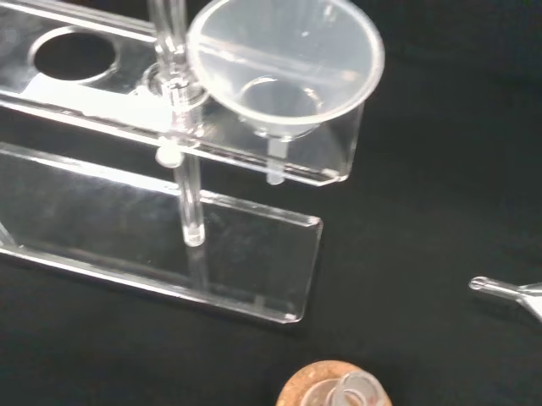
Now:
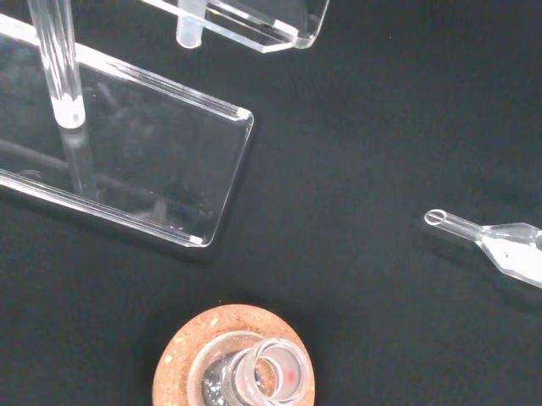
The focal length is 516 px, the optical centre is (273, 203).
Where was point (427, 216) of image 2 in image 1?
[471, 283]
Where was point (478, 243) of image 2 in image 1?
[519, 300]
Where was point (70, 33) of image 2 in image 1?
[198, 185]
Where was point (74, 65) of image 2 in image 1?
[198, 204]
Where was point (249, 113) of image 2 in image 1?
[318, 219]
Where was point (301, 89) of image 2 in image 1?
[355, 196]
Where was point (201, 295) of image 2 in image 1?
[298, 359]
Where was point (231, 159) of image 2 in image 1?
[308, 254]
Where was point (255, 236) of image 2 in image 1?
[334, 311]
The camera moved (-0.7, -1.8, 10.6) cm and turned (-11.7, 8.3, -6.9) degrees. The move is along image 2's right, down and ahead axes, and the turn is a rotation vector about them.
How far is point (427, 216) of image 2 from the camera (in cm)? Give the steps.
In image 1: (471, 283)
Lens distortion: small
Corrected for the turn = (471, 283) rotated by (11.7, -8.3, 6.9) degrees = (383, 193)
Shift in x = 383 - 427 = -44 px
Pixels from centre = 383 - 273 = 110 px
Depth = (focal length * move right - pixels from centre * move ahead) / shift = (516 * (-0.7) - 110 * 10.6) / (-44) = (-361.2 - 1166) / (-44) = -1527.2 / (-44) = 34.7 cm
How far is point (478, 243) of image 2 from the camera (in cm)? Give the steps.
In image 1: (519, 300)
Lens distortion: small
Corrected for the turn = (519, 300) rotated by (11.7, -8.3, 6.9) degrees = (422, 214)
Shift in x = 422 - 478 = -56 px
Pixels from centre = 422 - 273 = 149 px
Depth = (focal length * move right - pixels from centre * move ahead) / shift = (516 * (-0.7) - 149 * 10.6) / (-56) = (-361.2 - 1579.4) / (-56) = -1940.6 / (-56) = 34.7 cm
